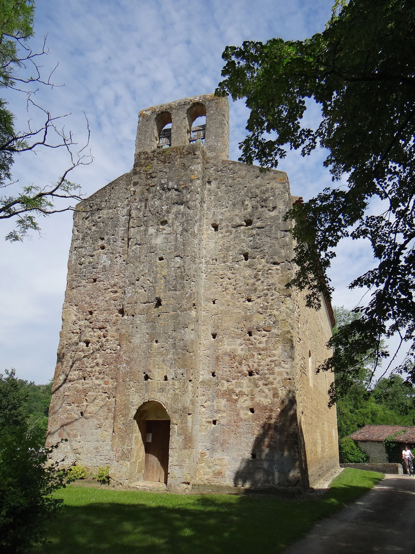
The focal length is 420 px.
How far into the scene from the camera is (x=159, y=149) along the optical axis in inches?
527

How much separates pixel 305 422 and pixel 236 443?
2215 millimetres

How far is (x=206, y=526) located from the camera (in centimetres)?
673

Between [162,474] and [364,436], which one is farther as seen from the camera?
[364,436]

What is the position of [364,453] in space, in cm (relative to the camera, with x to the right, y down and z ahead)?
(946, 1067, 2531)

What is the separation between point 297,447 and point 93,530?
4.96 m

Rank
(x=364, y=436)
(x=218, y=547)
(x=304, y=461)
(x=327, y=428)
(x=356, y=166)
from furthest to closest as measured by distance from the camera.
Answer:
(x=364, y=436) → (x=327, y=428) → (x=304, y=461) → (x=356, y=166) → (x=218, y=547)

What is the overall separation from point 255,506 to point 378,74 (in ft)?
25.7

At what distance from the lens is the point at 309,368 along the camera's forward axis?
44.2 ft

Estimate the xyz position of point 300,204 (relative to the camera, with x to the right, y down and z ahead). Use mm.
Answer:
(1793, -1401, 8070)

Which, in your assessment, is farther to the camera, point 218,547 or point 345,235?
point 345,235

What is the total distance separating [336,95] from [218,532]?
709 cm

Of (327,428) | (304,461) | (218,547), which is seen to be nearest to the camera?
(218,547)

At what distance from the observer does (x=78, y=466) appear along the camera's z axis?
11281 mm

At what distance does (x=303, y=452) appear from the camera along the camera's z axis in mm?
10086

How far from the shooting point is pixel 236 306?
11258 mm

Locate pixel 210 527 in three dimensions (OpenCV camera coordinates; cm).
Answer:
(4, 399, 669)

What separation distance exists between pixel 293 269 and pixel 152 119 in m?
7.18

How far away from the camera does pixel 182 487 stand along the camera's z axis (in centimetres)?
984

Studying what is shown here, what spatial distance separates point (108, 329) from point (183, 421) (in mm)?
3729

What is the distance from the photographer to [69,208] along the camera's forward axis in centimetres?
1071

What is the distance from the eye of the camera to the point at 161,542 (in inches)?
231

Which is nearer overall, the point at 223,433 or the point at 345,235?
the point at 345,235
